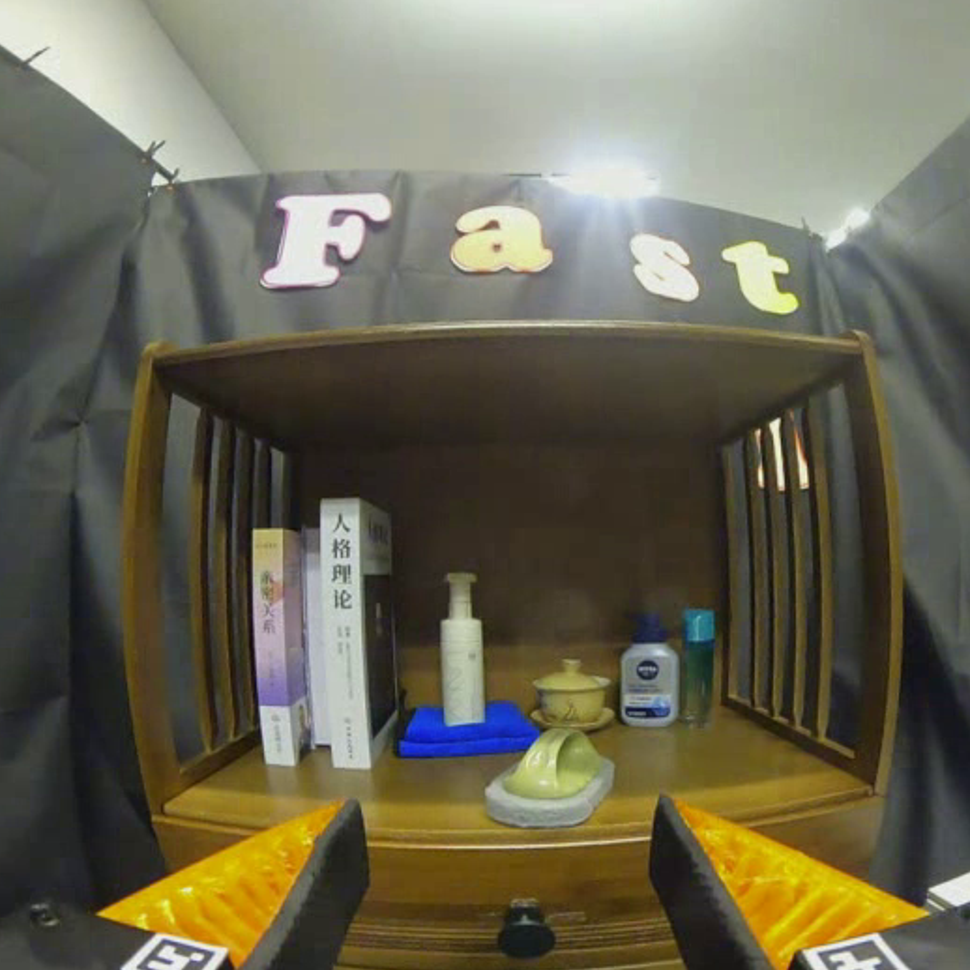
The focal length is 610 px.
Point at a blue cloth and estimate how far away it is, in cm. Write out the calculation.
Location: (504, 733)
Edges: (402, 734), (533, 724)
Size in the image = sqrt((533 - 402)**2 + (734 - 724)**2) = 131 px
Real size ~ 12.5 cm
Depth = focal length * real size / size in the image = 610 * 12.5 / 131 = 58.2 cm
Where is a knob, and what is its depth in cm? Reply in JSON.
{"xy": [530, 939], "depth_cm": 31.5}
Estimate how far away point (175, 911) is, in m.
0.08
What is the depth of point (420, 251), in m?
1.29
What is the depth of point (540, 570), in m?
0.73
